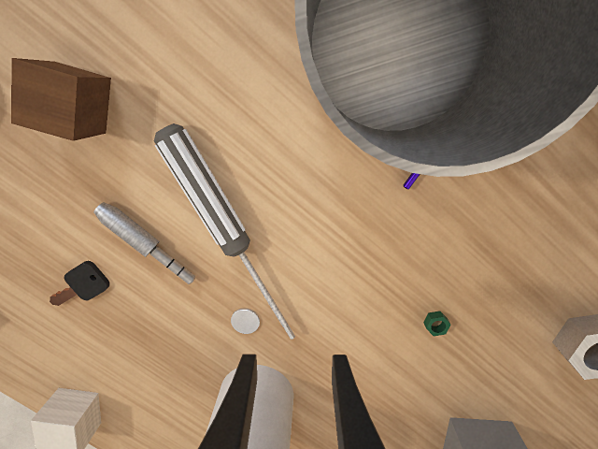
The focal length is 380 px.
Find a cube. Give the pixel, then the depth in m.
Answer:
(59, 99), 0.171 m

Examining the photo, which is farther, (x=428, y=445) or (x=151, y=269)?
(x=428, y=445)

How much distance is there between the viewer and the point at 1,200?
221 mm

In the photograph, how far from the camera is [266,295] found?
0.22m

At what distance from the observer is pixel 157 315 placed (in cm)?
24.4

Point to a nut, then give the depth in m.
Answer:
(437, 328), 0.234 m

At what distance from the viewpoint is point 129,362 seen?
0.849 ft

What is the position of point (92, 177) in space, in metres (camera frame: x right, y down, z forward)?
(-0.117, -0.027, 0.214)

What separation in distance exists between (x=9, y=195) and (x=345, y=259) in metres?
0.20

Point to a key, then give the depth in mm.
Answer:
(81,283), 234 mm

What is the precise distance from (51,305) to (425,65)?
264 mm

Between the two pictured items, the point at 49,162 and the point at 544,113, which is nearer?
the point at 544,113

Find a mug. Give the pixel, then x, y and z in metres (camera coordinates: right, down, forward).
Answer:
[450,77], at (0.074, -0.071, 0.183)

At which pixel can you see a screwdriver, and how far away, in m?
(209, 201), 0.198 m

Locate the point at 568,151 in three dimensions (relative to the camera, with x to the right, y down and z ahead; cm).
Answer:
(14.0, -3.8, 19.6)

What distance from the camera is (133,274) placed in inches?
9.23

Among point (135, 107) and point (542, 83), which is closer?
point (542, 83)

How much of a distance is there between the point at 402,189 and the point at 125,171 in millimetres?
154

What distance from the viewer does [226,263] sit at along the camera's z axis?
0.749 feet

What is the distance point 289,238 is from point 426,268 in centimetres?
8.3

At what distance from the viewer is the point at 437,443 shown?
271 millimetres

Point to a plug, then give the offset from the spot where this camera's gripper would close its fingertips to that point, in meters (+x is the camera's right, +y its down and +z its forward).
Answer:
(138, 238), offset (-0.089, -0.034, 0.102)

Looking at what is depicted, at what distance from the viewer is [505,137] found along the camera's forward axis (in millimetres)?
120
